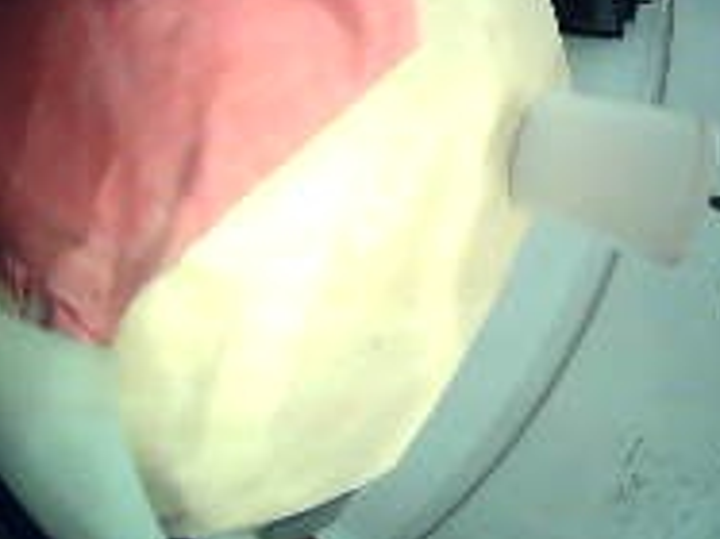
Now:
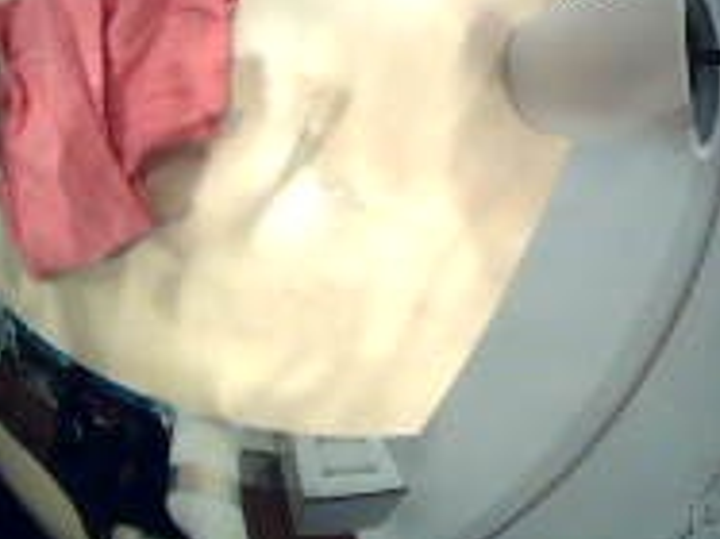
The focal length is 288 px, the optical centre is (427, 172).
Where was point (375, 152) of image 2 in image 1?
[393, 284]
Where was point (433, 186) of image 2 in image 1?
[436, 293]
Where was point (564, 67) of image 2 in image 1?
[586, 188]
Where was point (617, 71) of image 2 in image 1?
[639, 213]
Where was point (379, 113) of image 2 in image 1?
[401, 243]
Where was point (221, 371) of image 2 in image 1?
[238, 502]
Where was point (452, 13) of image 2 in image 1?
[484, 101]
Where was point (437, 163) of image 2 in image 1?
[443, 271]
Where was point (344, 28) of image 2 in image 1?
[374, 140]
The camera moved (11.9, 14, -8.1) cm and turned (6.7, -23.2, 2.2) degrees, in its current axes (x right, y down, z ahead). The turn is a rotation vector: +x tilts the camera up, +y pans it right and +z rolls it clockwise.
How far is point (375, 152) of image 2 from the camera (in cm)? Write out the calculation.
Same point in image 1: (393, 284)
Lens distortion: small
Without the rotation = (393, 284) rotated by (-6.7, 23.2, -2.2) degrees = (519, 330)
Shift in y = 330 - 152 = 178 px
Pixels from centre = 330 - 172 = 158 px
Depth = (focal length * move down - pixels from centre * move ahead) / shift = (288 * 14 - 158 * (-8.1)) / 178 = (4032 - (-1279.8)) / 178 = 5311.8 / 178 = 29.8 cm
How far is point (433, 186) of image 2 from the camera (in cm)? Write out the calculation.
Same point in image 1: (436, 293)
Lens distortion: small
Without the rotation = (436, 293) rotated by (-6.7, 23.2, -2.2) degrees = (573, 349)
Shift in y = 349 - 186 = 163 px
Pixels from centre = 349 - 172 = 177 px
Depth = (focal length * move down - pixels from centre * move ahead) / shift = (288 * 14 - 177 * (-8.1)) / 163 = (4032 - (-1433.7)) / 163 = 5465.7 / 163 = 33.5 cm
